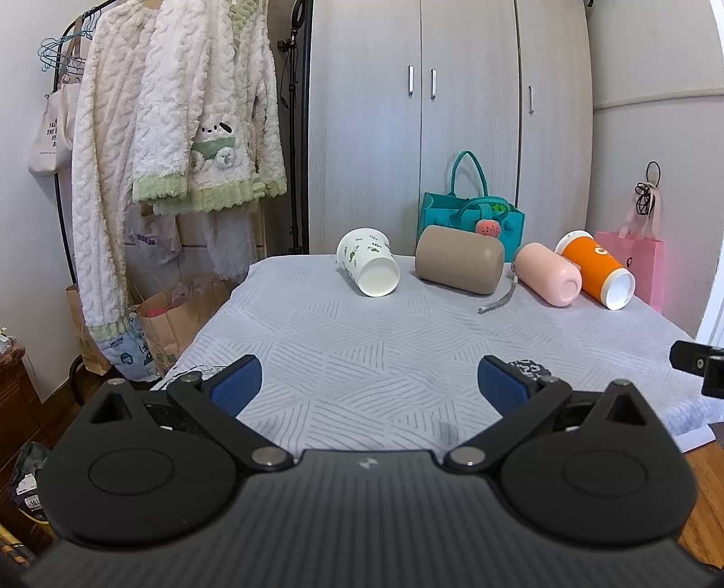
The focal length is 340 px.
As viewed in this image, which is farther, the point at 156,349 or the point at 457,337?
the point at 156,349

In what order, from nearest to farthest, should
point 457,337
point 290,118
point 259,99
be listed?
1. point 457,337
2. point 259,99
3. point 290,118

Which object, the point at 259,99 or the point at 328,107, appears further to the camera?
the point at 328,107

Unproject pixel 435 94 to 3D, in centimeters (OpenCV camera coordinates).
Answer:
(21.5, -57.5, 92.3)

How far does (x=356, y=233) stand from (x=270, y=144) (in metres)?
0.611

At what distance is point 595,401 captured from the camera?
0.078m

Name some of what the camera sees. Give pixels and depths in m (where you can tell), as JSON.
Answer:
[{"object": "orange paper cup", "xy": [597, 268], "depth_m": 0.396}, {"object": "pink cup", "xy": [547, 273], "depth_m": 0.385}, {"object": "grey patterned cloth", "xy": [362, 343], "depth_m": 0.303}, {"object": "teal bag", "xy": [473, 217]}, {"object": "tan tumbler", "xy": [458, 259], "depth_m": 0.407}]

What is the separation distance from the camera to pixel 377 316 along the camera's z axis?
1.164 ft

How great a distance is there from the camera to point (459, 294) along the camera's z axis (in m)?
0.416

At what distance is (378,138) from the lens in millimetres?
961

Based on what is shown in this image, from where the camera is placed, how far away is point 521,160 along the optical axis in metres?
1.013

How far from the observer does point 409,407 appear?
21.7cm

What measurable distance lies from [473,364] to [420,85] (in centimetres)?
92.8

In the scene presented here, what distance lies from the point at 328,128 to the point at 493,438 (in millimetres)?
1011

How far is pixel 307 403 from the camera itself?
21.9cm

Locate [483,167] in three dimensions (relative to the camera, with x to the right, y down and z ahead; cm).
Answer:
(38.3, -36.8, 101.4)

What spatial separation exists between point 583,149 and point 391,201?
78.2 cm

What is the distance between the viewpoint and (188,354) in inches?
10.40
